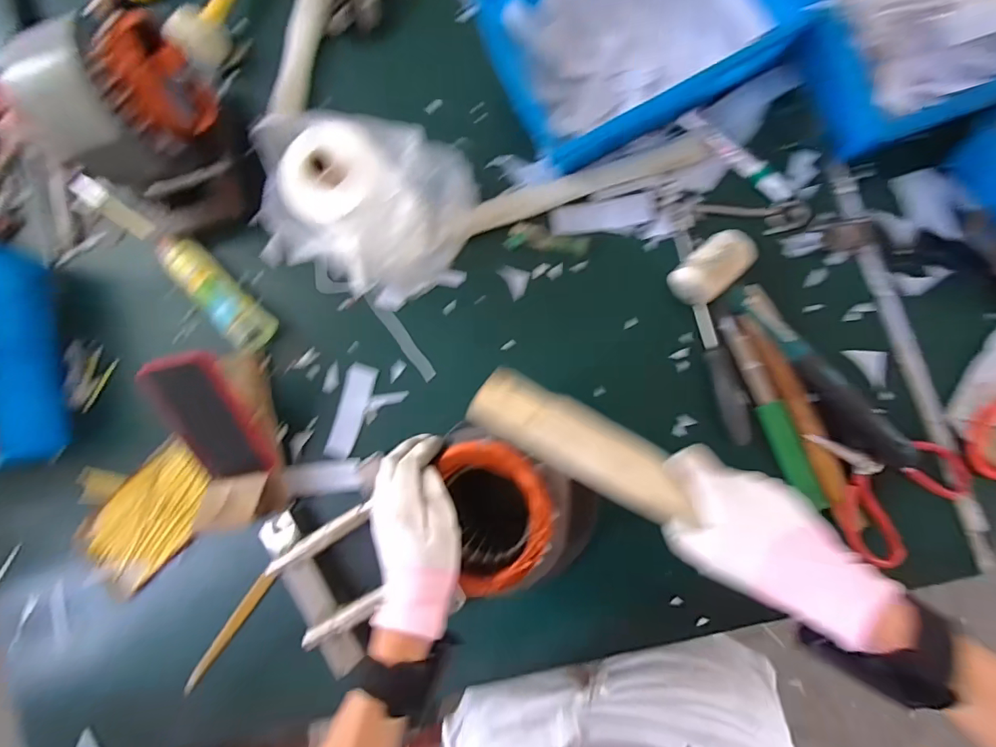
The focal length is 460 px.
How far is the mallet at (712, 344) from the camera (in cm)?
48.7
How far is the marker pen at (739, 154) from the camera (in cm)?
50.0
